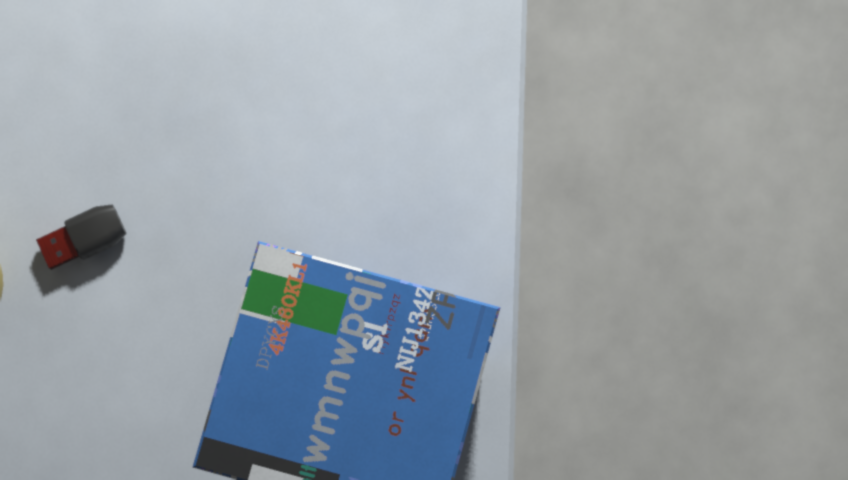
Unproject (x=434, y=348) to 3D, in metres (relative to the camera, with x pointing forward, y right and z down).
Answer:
(0.551, 0.003, 0.030)

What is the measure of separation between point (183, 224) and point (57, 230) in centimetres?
4.6

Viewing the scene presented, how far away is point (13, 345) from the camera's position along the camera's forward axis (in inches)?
28.96

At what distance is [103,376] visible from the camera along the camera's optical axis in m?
0.734

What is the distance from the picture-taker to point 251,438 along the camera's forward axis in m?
0.547

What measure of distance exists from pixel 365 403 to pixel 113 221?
0.704 ft

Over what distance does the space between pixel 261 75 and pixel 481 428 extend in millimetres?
155

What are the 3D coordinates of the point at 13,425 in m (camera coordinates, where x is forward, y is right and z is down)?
(0.731, -0.150, 0.068)

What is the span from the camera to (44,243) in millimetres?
734

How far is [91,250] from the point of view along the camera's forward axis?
732mm

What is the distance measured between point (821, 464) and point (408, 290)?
87.3cm

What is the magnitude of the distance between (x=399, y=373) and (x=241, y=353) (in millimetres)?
44

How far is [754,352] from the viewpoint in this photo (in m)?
1.380

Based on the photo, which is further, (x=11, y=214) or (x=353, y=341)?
(x=11, y=214)

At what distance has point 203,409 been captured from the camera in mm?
732

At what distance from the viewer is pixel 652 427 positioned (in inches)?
54.06

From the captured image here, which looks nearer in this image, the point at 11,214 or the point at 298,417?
the point at 298,417

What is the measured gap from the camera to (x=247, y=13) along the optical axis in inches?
29.66

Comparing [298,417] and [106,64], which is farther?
[106,64]

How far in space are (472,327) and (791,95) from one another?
89.8 centimetres

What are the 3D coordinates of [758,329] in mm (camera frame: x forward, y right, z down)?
(1383, 230, 62)
